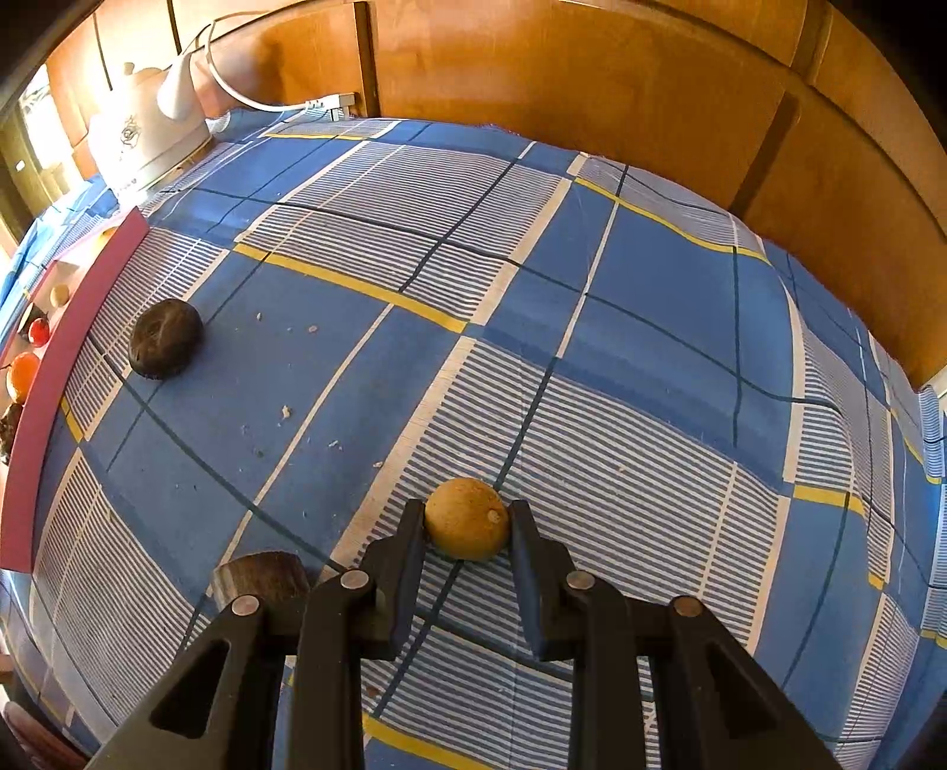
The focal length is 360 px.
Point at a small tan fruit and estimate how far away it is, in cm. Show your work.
Position in the image: (466, 519)
Edge pixels: (425, 519), (509, 519)
Apparent size = 509 - 425 = 84 px
Actual size ≈ 2.6 cm
Distance from the camera = focal length · actual size / apparent size = 360 · 2.6 / 84 = 11.1 cm
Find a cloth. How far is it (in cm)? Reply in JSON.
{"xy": [651, 297], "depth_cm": 16.8}
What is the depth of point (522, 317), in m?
0.159
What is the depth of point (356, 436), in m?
0.135
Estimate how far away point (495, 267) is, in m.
0.172
